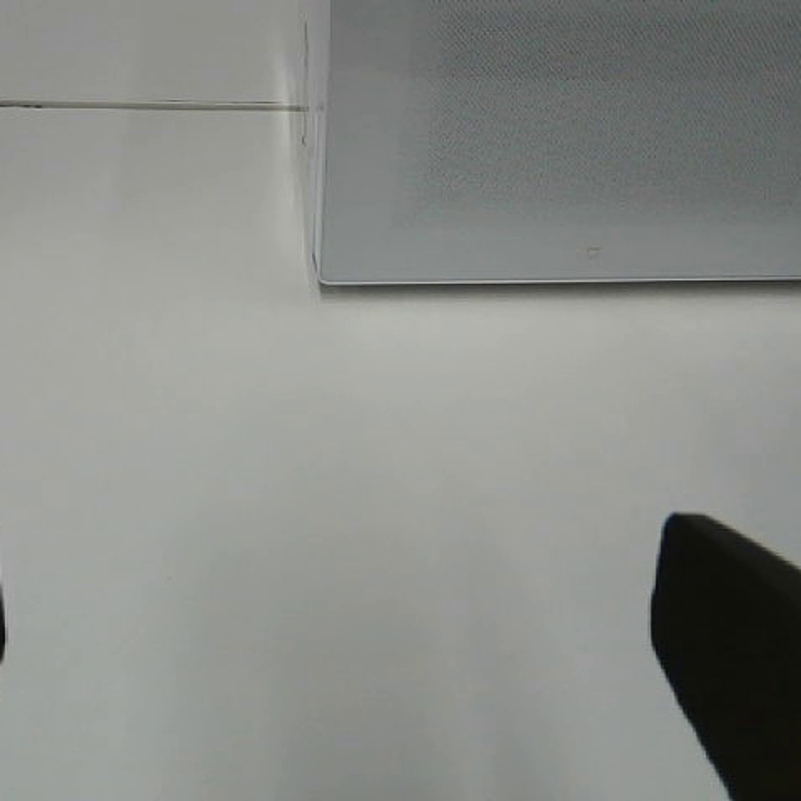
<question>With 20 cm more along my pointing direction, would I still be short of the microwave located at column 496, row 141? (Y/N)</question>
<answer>Y.</answer>
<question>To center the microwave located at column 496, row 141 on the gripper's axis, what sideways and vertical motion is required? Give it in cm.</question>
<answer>Right by 9.4 cm; up by 2.6 cm.</answer>
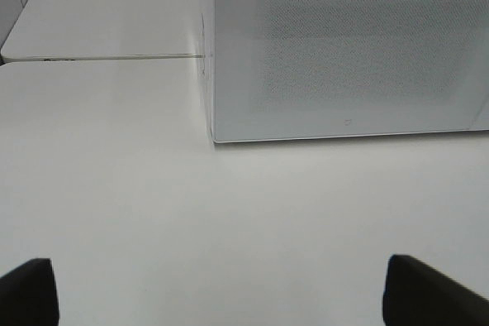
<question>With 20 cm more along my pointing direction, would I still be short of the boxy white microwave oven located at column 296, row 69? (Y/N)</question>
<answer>Y.</answer>
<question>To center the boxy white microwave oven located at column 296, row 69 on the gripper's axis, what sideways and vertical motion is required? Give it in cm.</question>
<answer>Right by 8.3 cm; up by 2.8 cm.</answer>
